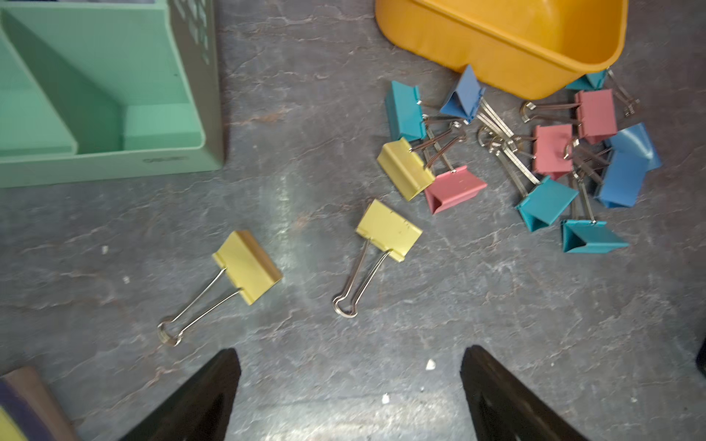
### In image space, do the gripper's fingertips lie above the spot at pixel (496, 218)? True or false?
false

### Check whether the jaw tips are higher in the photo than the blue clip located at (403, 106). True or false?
false

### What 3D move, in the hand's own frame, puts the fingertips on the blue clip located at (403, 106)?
right: 5.1 cm, then up: 7.0 cm, then forward: 19.8 cm

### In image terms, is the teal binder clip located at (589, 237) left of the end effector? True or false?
false

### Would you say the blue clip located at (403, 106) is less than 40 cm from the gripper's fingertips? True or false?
true

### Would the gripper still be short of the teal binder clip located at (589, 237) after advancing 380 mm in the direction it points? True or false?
false

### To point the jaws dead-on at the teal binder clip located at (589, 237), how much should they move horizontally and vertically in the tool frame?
right: 24.6 cm, then down: 4.3 cm

